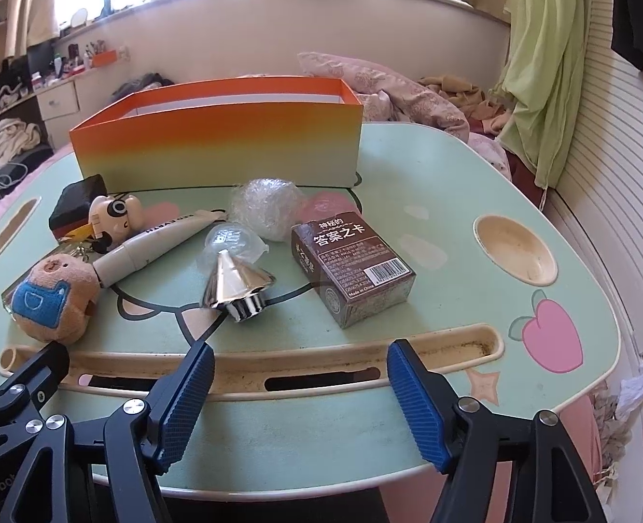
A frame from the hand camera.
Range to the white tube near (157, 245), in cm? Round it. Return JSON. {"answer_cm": 15}
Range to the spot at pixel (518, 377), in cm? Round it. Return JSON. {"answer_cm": 12}
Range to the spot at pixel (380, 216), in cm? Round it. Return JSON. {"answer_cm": 20}
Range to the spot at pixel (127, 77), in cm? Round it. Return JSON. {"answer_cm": 112}
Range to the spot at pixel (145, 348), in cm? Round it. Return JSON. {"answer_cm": 12}
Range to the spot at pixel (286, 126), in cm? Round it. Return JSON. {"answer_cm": 19}
